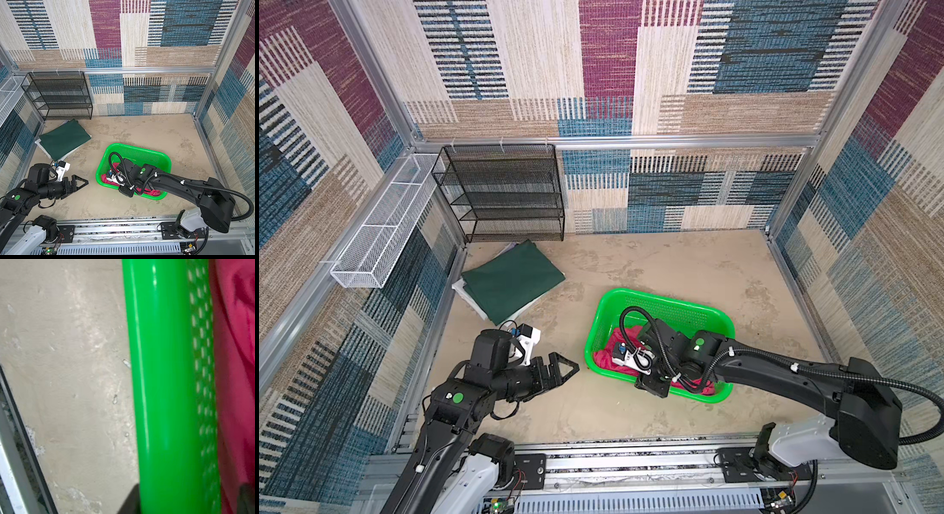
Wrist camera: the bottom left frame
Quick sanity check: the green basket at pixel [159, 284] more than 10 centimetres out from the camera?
No.
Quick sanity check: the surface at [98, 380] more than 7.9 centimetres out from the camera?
Yes.
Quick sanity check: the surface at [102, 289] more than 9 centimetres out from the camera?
Yes.
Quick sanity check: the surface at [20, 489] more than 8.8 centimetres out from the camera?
Yes.
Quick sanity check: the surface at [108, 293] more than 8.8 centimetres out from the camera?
Yes.
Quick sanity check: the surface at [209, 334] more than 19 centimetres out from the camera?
No.
